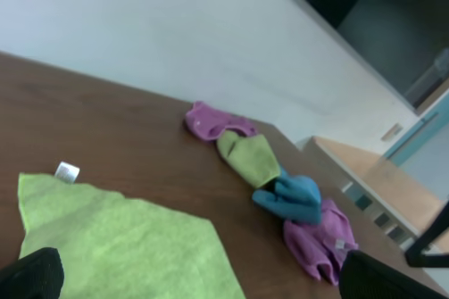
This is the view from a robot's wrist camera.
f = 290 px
> Across and up/down, how far is the cloth at (147, 270) from where the TCP is pointing? Tell me briefly.
5.3 centimetres left and 16.3 centimetres down, roughly.
> The white tag at (68, 170) — left of the gripper or not? Yes or no?
Yes.
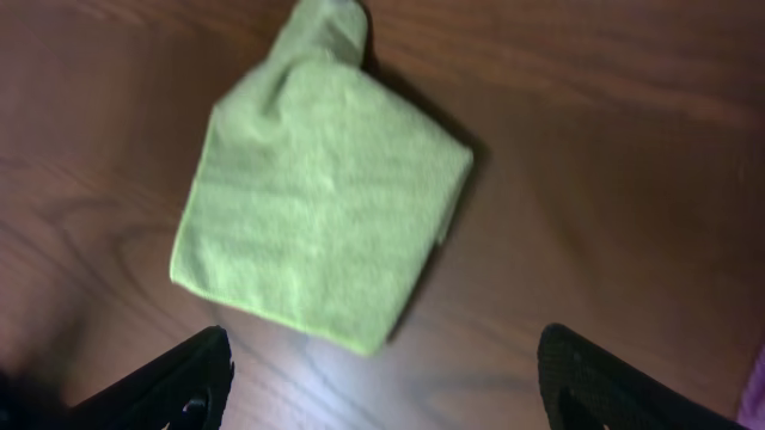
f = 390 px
> The cloth at (332, 171) — left of the gripper or not? Yes or no?
Yes.
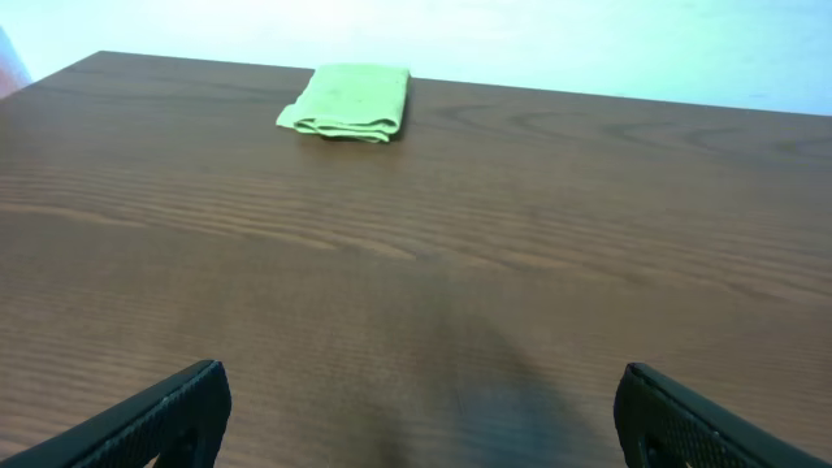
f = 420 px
> The cloth at (347, 105) — left of the gripper or not? Yes or no?
Yes.
